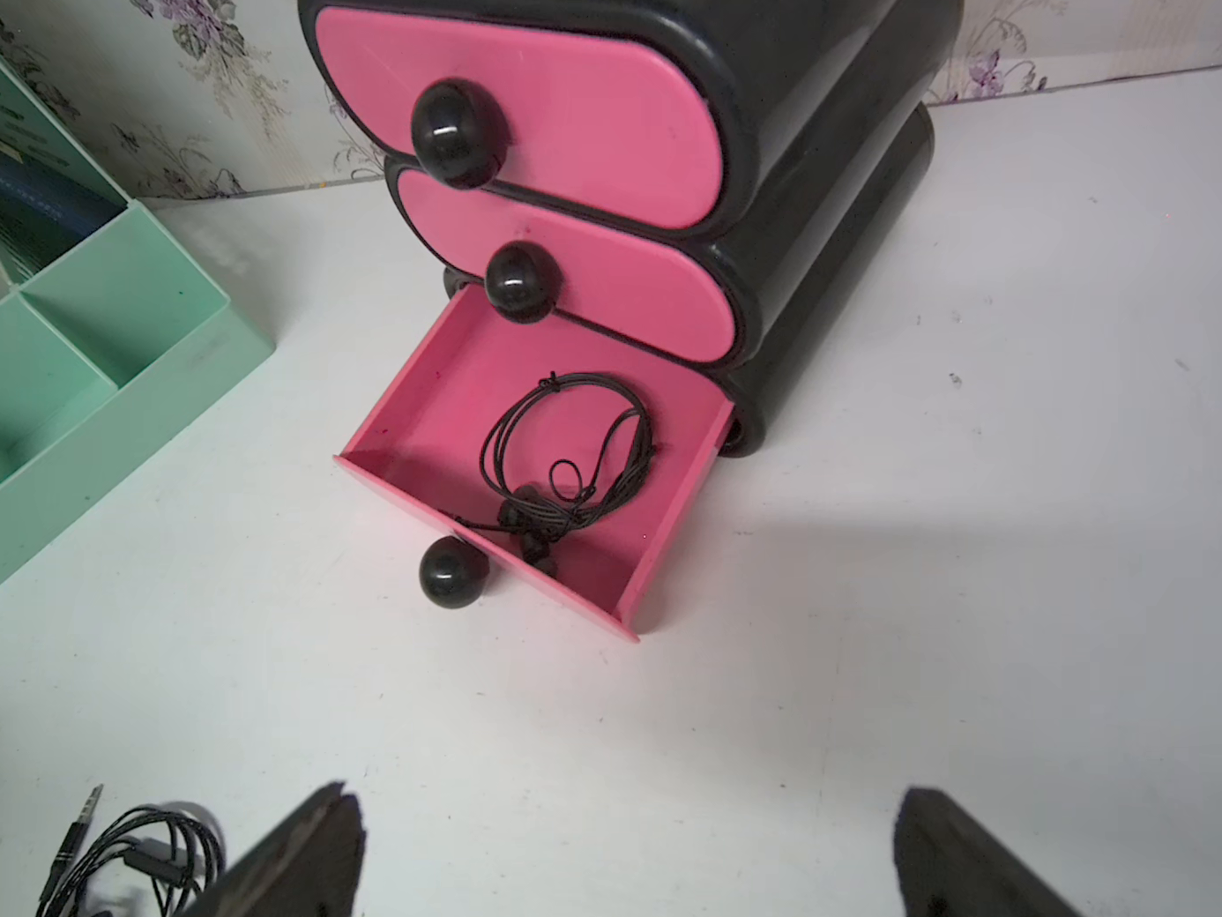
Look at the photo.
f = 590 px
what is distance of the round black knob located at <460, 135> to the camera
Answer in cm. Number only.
18.5
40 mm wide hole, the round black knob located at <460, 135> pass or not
yes
